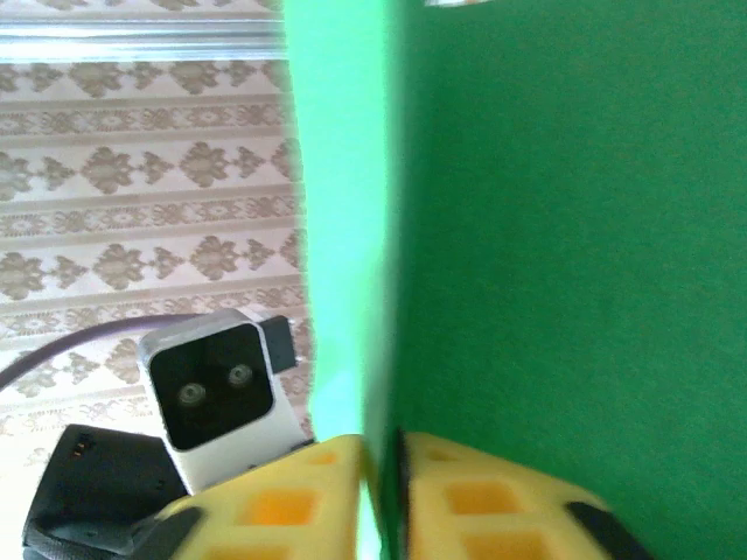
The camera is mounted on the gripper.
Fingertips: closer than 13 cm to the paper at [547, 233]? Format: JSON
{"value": true}
